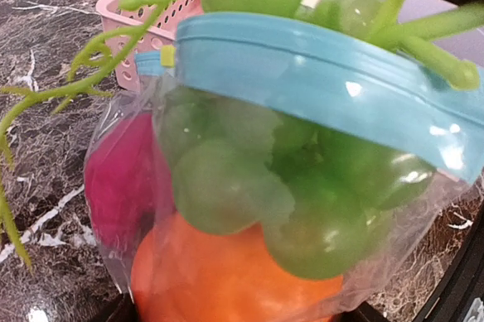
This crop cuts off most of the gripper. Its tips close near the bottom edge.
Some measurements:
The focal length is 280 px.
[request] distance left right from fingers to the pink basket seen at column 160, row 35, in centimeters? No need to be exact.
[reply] To line the gripper up with the pink basket seen at column 160, row 35, it needs to move 5 cm to the left.
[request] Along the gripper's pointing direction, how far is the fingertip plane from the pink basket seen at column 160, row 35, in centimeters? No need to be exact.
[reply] In the pointing direction, the distance still to close between the jaws and the pink basket seen at column 160, row 35 is 11 cm.
